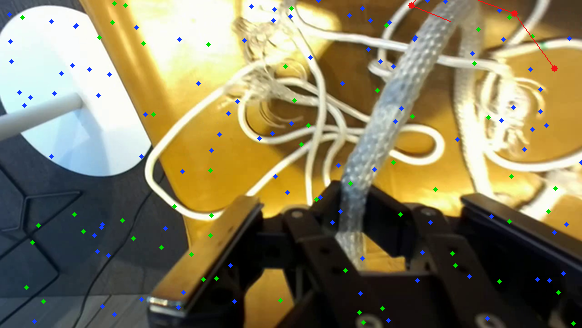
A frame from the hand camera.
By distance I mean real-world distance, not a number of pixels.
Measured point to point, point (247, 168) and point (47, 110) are 975 mm apart.
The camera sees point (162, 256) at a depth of 1387 mm.
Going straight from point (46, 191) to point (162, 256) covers 526 mm.
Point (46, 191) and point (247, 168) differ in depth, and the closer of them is point (247, 168).
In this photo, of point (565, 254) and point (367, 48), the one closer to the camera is point (565, 254).
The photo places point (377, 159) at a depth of 148 mm.
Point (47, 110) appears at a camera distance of 1000 mm.
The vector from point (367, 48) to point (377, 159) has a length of 148 mm.
